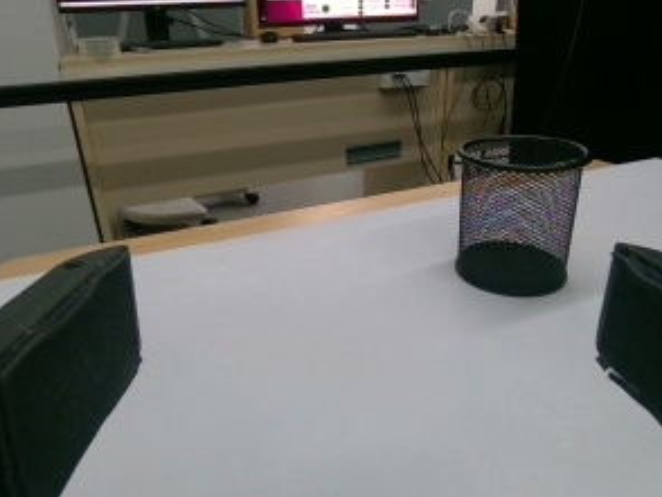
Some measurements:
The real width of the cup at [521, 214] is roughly 0.07 m.
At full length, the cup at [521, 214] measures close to 0.13 m.
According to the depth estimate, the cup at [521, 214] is 0.33 m from the camera.
